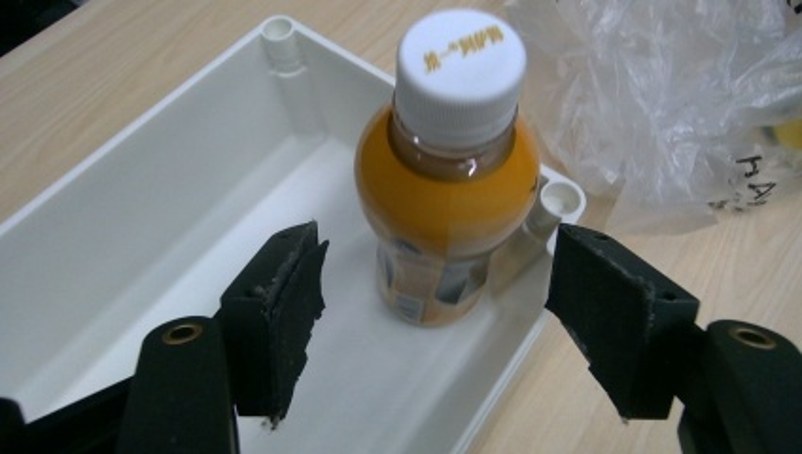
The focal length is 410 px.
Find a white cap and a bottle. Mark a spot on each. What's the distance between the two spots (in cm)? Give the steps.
White cap: at (460, 65), depth ≈ 9.0 cm
Bottle: at (447, 165), depth ≈ 10.6 cm
Gap across the image ≈ 2.0 cm
Depth gap = 10.6 − 9.0 = 1.6 cm
Distance = √(gap across the image² + depth gap²) = √(2.0² + 1.6²) = 2.6 cm
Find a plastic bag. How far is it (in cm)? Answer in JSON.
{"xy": [664, 87], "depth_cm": 22.2}
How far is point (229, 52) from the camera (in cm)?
21.6
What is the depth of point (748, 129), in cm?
22.8
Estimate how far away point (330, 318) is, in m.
0.235
